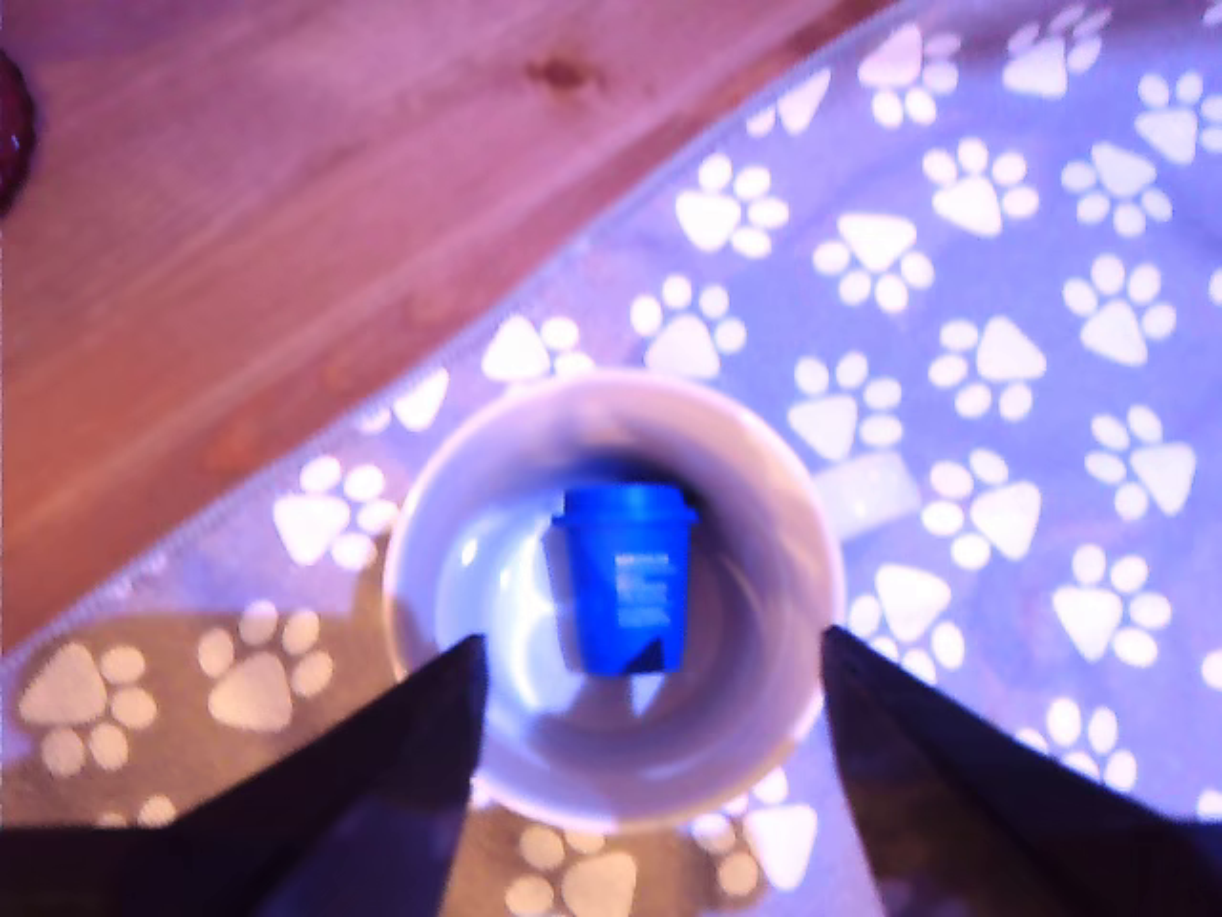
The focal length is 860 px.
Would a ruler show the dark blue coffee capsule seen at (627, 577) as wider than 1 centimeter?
Yes.
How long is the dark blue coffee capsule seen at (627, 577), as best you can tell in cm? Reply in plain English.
Probably 4.5 centimeters.
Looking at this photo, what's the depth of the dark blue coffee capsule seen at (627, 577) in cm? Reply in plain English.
Looks like 19.4 centimeters.
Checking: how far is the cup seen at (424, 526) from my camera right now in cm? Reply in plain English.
It's roughly 15.8 centimeters from the lens.
